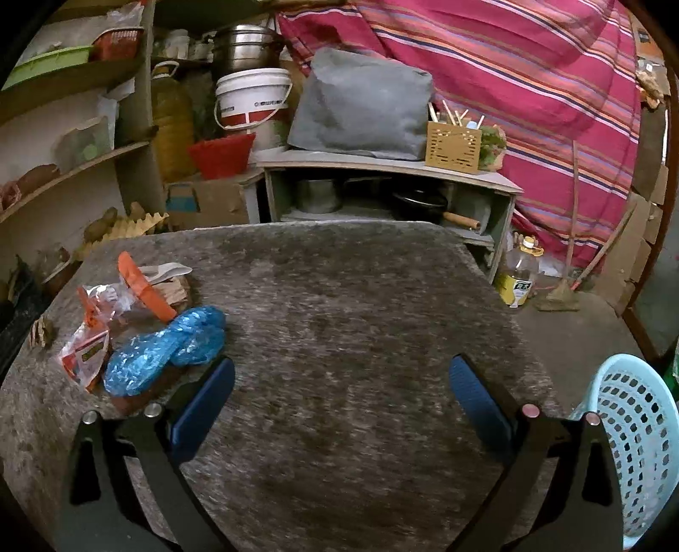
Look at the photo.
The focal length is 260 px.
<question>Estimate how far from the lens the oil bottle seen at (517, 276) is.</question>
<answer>34.7 in.</answer>
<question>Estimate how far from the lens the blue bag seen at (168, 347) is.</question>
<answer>6.7 in.</answer>
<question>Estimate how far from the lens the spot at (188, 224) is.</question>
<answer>28.5 in.</answer>
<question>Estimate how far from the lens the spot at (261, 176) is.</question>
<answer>28.5 in.</answer>
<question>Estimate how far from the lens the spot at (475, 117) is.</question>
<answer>30.8 in.</answer>
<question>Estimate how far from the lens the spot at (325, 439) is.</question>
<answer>6.1 in.</answer>
